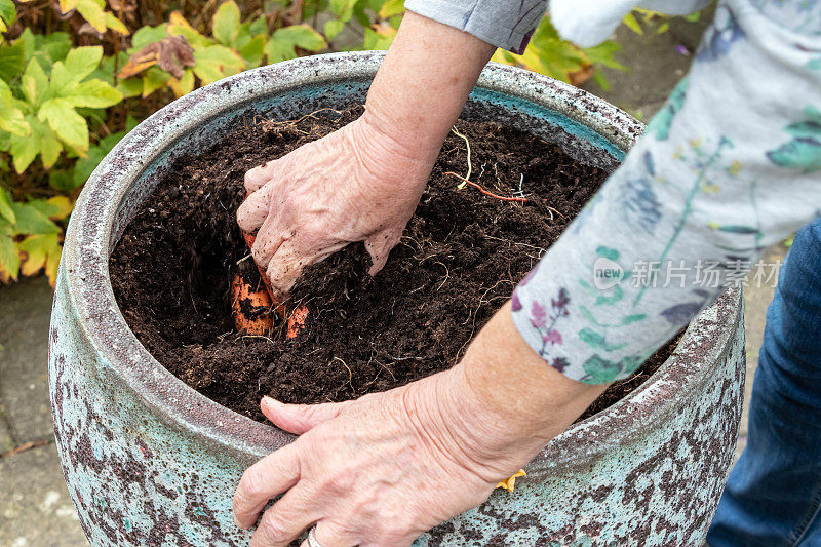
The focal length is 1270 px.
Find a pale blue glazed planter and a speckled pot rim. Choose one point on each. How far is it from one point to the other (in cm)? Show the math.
Pale blue glazed planter: pixel (208, 447), depth ≈ 80.3 cm
Speckled pot rim: pixel (267, 436), depth ≈ 80.7 cm
Offset across the image ≈ 3.7 cm
Depth offset = 80.7 - 80.3 = 0.4 cm
Straight-line distance = √(offset across the image² + depth offset²) = √(3.7² + 0.4²) = 3.7 cm
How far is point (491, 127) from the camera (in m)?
1.09
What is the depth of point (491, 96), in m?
1.08
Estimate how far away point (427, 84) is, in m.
0.89
